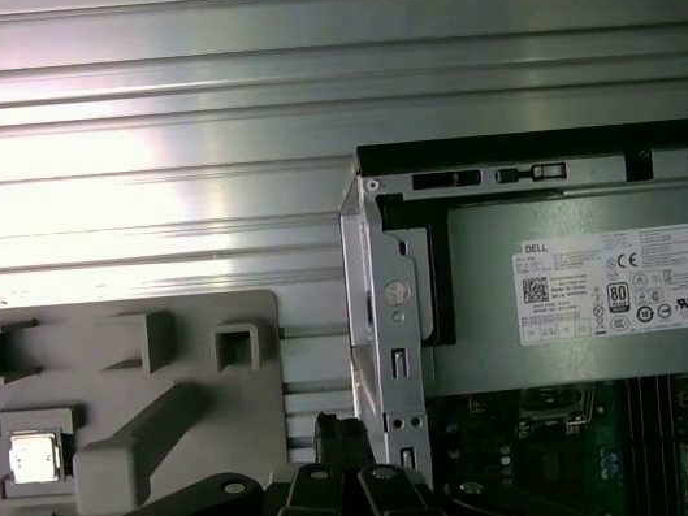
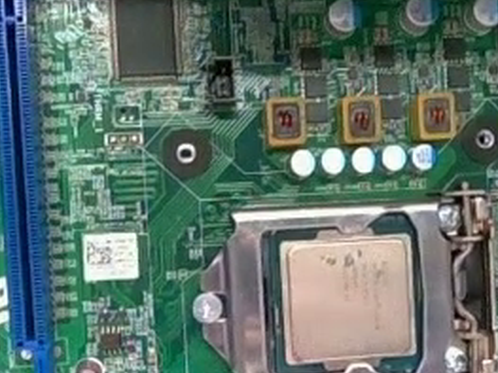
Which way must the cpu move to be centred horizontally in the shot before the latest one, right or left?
Right.

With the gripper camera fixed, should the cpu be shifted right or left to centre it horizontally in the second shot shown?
Left.

